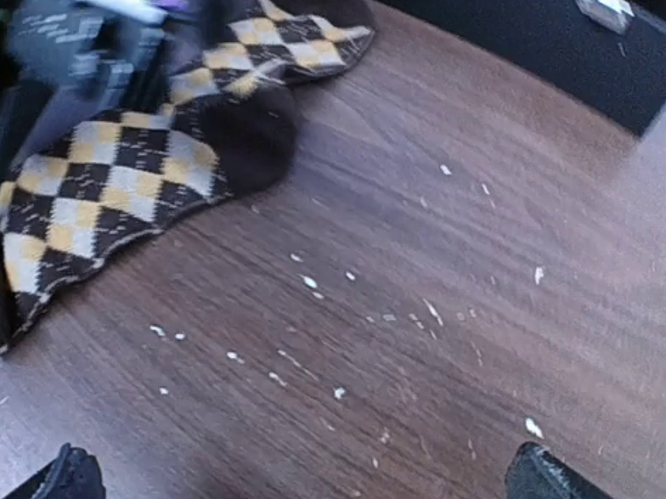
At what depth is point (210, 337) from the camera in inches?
6.64

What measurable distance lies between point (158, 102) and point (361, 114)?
0.440ft

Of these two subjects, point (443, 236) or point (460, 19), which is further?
point (460, 19)

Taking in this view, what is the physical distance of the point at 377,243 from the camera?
199 millimetres

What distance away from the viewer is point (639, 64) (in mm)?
230

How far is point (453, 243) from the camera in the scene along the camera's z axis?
0.203m

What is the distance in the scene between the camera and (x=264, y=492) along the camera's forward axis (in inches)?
5.63

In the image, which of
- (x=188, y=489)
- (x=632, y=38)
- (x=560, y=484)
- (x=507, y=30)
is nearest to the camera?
(x=560, y=484)

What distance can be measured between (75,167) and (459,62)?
0.227m

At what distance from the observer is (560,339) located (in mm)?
186

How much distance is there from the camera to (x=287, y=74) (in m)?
0.242

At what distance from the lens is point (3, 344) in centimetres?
14.6

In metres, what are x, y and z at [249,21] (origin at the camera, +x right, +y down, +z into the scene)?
(-0.049, -0.138, 0.264)

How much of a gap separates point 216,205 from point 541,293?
146 mm

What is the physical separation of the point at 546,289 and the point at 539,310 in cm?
1.2

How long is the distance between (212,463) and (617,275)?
198 mm

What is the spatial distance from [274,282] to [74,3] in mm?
122

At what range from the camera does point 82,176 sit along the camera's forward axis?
18.9 centimetres

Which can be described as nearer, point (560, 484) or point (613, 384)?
point (560, 484)

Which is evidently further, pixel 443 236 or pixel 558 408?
pixel 443 236

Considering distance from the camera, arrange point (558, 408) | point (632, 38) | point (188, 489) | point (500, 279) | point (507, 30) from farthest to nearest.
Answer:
point (507, 30) → point (632, 38) → point (500, 279) → point (558, 408) → point (188, 489)

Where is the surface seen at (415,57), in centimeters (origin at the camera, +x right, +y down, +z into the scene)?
(5.1, -11.6, 27.1)

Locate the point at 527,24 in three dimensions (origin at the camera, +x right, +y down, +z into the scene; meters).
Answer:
(0.123, -0.136, 0.257)
